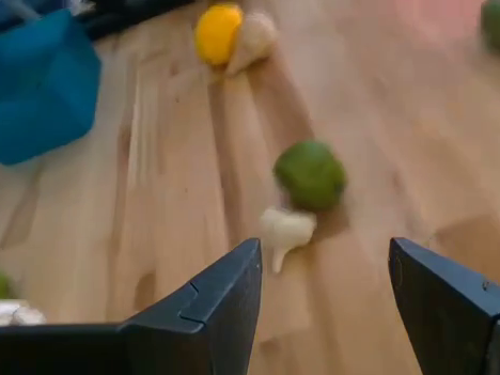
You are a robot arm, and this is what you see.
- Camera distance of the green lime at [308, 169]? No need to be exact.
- 9 inches
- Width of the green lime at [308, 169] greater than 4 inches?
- no
